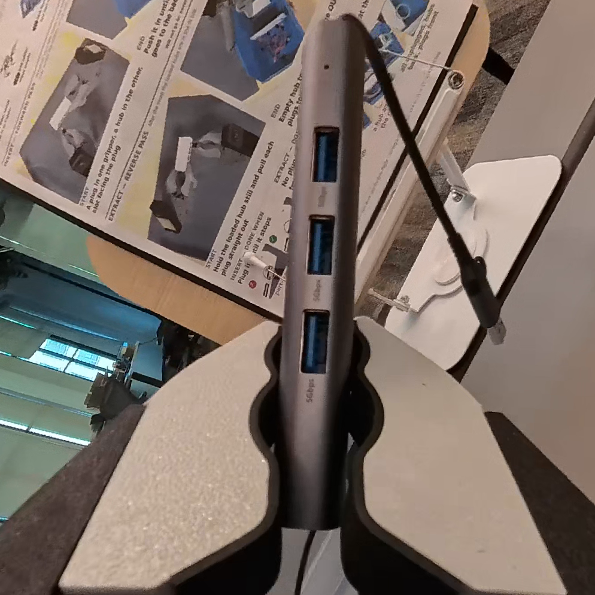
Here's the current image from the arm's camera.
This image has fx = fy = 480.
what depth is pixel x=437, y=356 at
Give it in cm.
47.8 cm
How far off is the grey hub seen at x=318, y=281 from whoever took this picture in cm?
9.9 cm
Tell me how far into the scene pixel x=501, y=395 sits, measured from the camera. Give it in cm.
38.5 cm
